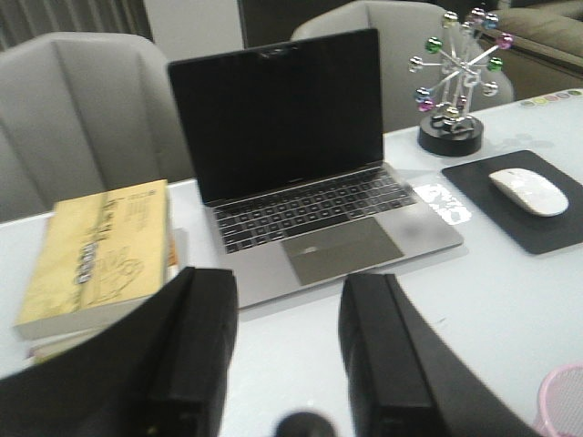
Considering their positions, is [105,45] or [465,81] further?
[105,45]

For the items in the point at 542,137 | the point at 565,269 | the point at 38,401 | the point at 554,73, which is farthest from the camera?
the point at 554,73

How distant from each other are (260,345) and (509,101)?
719mm

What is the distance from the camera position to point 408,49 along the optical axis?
0.950 metres

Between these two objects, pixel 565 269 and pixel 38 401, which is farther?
pixel 565 269

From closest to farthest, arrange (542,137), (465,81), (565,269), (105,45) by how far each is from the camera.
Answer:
(565,269), (465,81), (542,137), (105,45)

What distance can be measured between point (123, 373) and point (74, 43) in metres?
0.965

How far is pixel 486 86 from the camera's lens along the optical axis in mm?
731

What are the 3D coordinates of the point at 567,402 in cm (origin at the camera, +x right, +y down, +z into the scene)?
(20.9, 15.6, 34.1)

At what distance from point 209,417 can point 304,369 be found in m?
0.393

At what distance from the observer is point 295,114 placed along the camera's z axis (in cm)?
64.0

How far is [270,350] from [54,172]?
66.2cm

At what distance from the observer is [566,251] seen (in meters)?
0.549

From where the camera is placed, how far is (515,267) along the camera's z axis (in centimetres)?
53.4

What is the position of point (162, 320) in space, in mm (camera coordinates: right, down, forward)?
(-25, 23, 85)

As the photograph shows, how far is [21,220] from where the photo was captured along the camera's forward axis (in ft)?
2.216

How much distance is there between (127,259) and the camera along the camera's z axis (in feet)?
1.615

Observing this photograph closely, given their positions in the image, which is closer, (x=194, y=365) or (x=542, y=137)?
(x=194, y=365)

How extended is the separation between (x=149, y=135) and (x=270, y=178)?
15.22 inches

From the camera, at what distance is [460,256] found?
0.556 metres

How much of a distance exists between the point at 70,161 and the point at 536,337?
2.830 feet

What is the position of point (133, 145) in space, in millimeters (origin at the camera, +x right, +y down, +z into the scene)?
(-334, -112, 942)

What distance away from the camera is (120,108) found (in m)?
0.911
